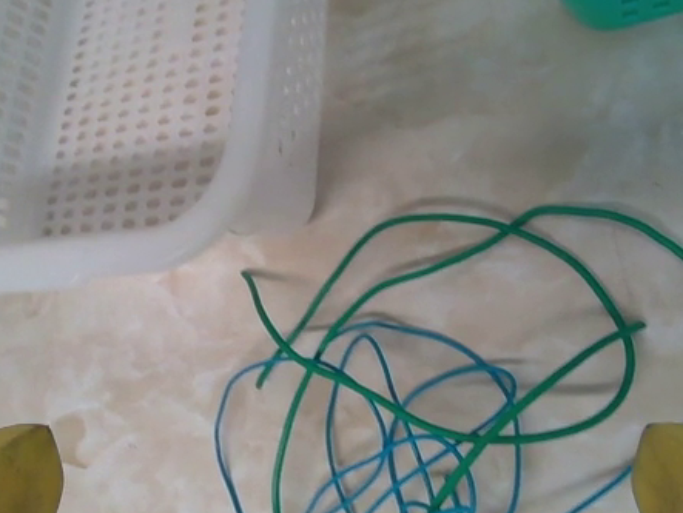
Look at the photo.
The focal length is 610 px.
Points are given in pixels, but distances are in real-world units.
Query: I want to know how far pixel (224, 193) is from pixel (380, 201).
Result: around 11 cm
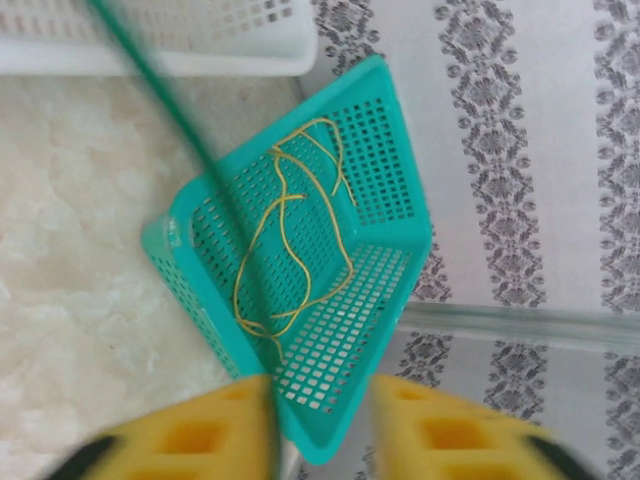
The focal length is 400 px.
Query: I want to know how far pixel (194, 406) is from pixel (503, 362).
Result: around 57 cm
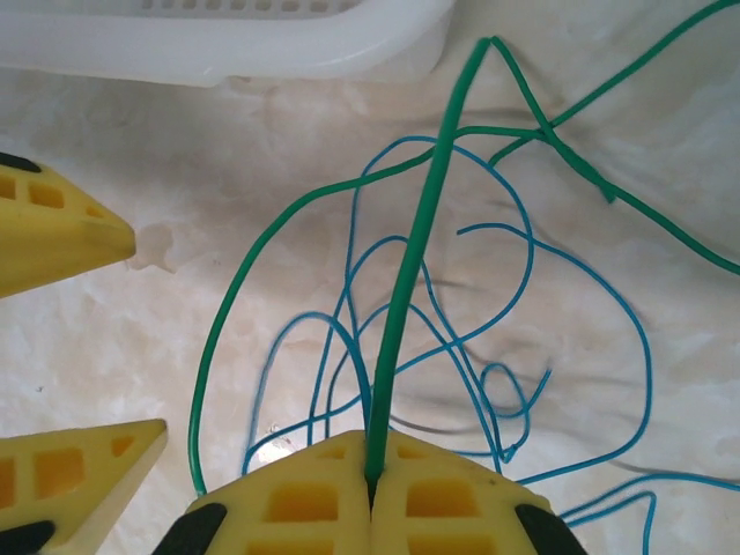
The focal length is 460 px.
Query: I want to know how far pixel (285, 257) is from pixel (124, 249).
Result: around 8 cm
